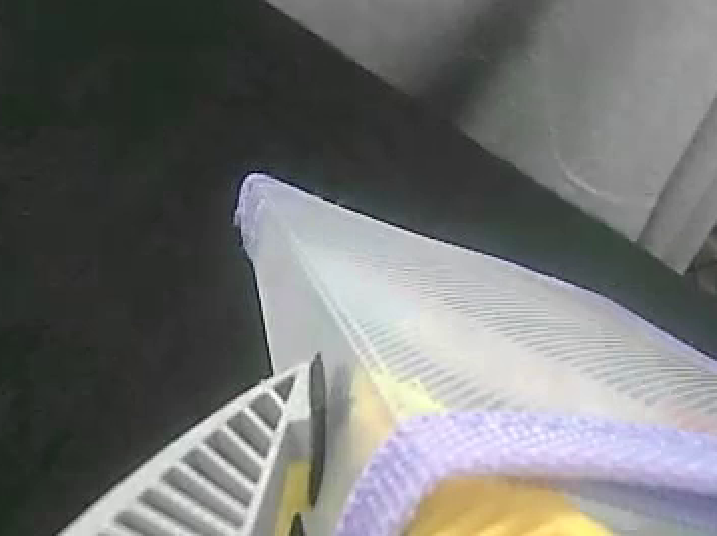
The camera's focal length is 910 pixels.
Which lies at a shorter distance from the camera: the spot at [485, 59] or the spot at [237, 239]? Comparing how far the spot at [485, 59] and the spot at [237, 239] are from the camera, the nearer is the spot at [237, 239].
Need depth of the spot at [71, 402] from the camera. The distance between the camera and the spot at [71, 402] comes out to 33.1 cm.
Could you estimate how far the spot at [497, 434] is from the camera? Judging by eye, the spot at [497, 434] is 10.6 cm from the camera.
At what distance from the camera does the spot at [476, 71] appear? The image puts the spot at [476, 71] at a depth of 66.2 cm.
